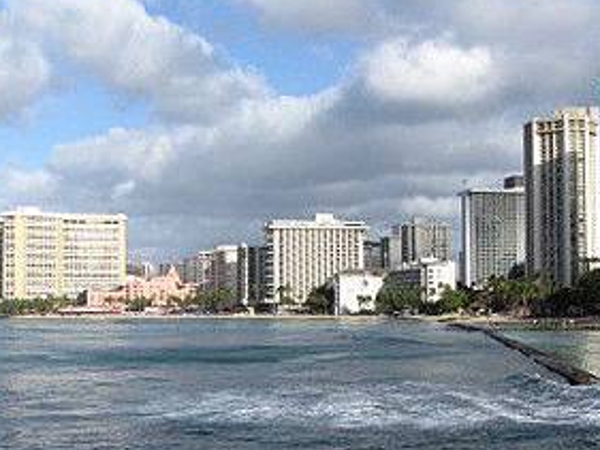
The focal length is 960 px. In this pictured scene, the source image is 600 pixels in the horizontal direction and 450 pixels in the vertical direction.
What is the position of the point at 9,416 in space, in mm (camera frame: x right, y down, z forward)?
(-11345, 7526, 36678)

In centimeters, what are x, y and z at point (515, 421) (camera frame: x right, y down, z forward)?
(774, 711, 3488)

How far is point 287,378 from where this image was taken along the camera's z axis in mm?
57819

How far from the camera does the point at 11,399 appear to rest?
43814 mm

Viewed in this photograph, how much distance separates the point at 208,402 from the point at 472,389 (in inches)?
590

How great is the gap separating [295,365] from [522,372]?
16.9 m

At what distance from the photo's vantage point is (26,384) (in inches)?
2070

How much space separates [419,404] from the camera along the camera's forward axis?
41.5 m

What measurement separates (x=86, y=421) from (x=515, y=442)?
15577mm

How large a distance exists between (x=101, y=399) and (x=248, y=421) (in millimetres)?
11516

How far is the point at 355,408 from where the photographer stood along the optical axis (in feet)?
131

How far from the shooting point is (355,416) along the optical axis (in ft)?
120

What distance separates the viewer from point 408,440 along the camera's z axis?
97.1 ft

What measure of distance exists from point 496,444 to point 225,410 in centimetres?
1337

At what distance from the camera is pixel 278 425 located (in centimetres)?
3352

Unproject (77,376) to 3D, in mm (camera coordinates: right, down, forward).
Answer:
(-13980, 9578, 59505)

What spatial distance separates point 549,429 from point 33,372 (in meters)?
40.7

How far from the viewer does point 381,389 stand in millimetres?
49869
